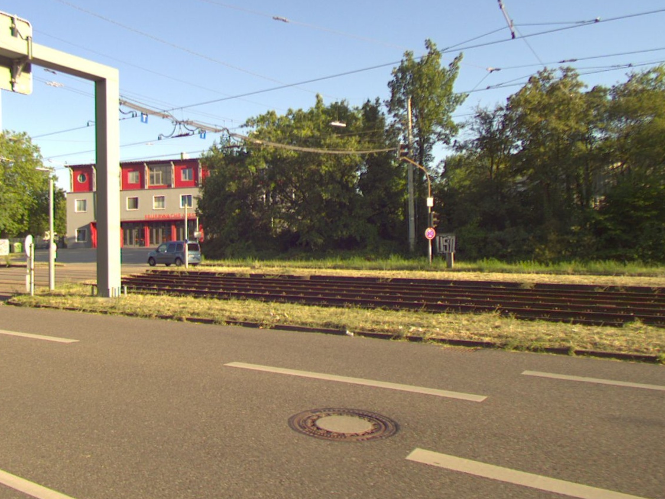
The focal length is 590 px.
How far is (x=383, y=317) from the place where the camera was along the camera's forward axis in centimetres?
1113

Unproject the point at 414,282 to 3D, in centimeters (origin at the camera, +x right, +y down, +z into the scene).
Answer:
(285, 113, 2193)

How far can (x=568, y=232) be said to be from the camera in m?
36.1

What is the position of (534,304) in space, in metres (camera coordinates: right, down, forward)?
(4.65, 1.24, 14.78)

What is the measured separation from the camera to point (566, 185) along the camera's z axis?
46.9 metres

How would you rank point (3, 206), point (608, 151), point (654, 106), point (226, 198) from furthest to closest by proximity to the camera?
point (3, 206)
point (226, 198)
point (608, 151)
point (654, 106)

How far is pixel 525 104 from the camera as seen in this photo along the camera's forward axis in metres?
35.1

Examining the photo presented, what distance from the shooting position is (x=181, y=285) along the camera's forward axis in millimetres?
22146

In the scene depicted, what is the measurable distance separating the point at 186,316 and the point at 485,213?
31.1 metres

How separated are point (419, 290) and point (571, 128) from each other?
2038 centimetres

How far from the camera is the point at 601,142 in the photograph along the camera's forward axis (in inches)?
1636

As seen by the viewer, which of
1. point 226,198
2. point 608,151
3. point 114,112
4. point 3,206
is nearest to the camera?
point 114,112

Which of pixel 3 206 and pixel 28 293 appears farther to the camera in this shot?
pixel 3 206

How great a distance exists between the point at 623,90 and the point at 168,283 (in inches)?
1381

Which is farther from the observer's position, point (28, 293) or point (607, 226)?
point (607, 226)

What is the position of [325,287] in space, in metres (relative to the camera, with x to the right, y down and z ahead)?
(-0.28, 1.27, 21.03)

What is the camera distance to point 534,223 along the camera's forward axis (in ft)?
133

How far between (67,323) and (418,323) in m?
6.52

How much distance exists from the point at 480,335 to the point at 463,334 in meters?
0.23

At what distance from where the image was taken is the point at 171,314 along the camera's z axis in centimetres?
1211

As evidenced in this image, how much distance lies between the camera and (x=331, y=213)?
43452 millimetres

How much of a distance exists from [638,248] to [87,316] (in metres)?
30.6

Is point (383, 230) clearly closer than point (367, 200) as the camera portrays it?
No
